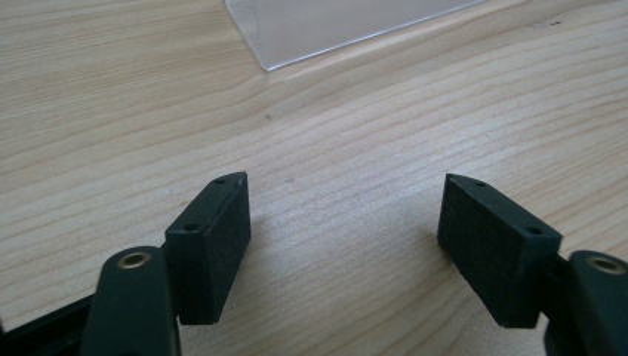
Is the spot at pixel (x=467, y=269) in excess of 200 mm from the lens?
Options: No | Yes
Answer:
No
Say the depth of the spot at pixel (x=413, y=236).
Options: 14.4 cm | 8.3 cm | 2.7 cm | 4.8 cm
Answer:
14.4 cm
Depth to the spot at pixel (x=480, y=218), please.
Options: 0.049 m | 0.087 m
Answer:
0.087 m
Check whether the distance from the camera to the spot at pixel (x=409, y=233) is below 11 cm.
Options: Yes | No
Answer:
No
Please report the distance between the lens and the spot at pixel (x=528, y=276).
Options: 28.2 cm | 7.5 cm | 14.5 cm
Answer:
7.5 cm
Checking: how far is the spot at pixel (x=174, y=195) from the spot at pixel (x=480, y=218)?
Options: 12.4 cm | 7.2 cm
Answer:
12.4 cm
